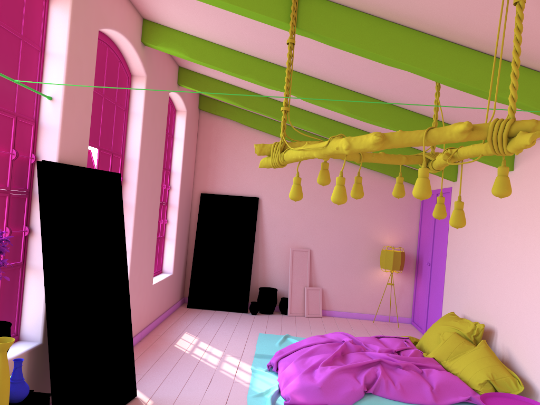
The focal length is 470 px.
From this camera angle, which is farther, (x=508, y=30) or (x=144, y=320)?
(x=144, y=320)

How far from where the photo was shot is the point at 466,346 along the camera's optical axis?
17.7 ft

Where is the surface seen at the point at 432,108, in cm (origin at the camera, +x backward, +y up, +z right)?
(-511, 109, 178)

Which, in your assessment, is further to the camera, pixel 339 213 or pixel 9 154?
pixel 339 213

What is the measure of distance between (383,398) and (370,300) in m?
4.58

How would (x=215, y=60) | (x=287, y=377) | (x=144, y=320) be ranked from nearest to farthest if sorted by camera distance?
(x=287, y=377) < (x=215, y=60) < (x=144, y=320)

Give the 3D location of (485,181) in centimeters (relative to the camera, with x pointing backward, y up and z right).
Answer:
(-618, 35, 285)

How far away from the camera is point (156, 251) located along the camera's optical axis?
310 inches

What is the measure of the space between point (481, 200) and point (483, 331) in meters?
1.75

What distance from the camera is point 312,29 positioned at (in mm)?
3521

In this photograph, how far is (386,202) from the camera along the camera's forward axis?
9.13m

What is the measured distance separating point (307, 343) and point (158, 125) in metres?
3.60

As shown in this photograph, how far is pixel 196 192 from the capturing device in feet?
30.4

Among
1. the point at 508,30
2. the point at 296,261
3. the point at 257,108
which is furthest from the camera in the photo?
the point at 296,261

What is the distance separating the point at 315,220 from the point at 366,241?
1.07 metres

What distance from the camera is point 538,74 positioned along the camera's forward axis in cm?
345

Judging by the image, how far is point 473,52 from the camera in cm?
347

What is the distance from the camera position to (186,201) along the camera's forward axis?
880 centimetres

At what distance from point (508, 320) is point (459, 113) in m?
2.38

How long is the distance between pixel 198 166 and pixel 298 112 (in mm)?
2786

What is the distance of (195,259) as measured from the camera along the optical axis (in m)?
8.98

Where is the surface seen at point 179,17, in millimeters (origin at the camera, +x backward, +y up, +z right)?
(-5099, 2080, -986)

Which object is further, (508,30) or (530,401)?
(530,401)
